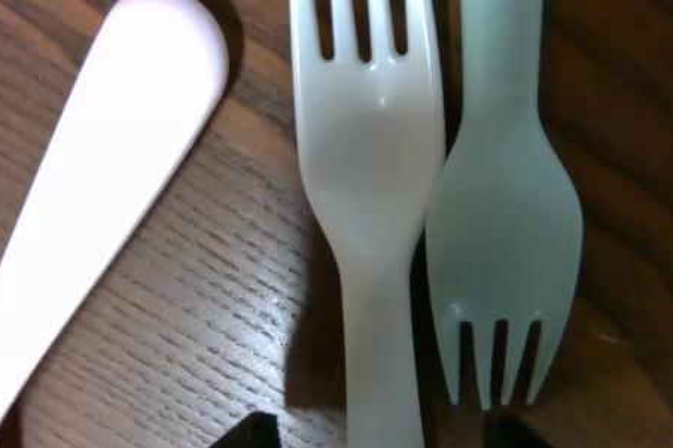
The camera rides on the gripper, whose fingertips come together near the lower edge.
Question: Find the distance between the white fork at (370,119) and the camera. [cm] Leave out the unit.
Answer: 8.3

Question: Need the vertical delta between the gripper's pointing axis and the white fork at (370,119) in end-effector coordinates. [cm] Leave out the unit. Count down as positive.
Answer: -5.9

